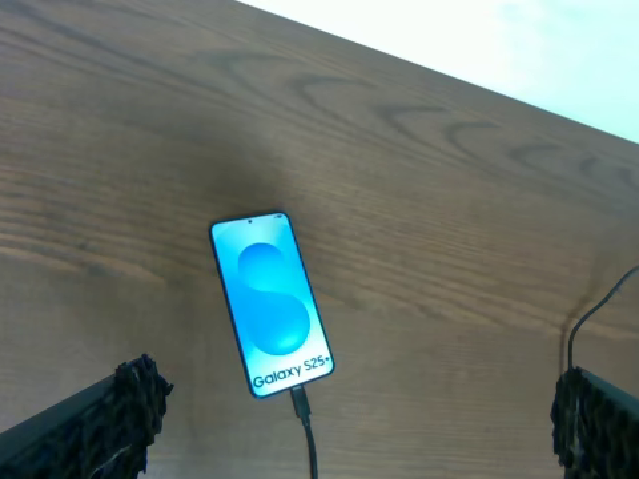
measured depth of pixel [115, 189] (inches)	15.2
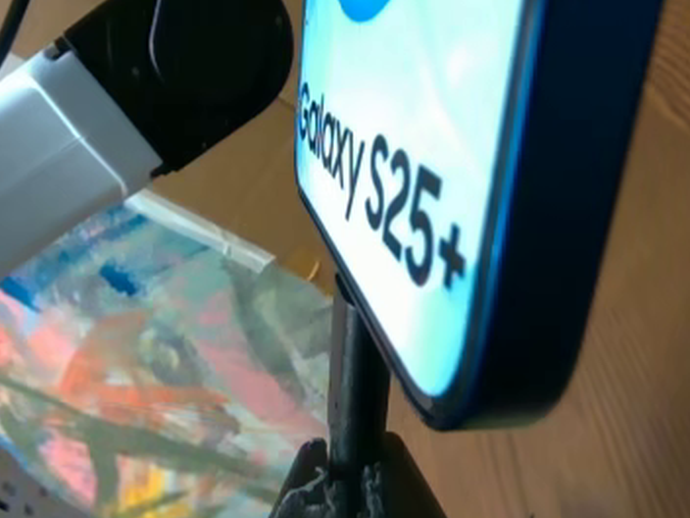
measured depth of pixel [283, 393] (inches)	41.4
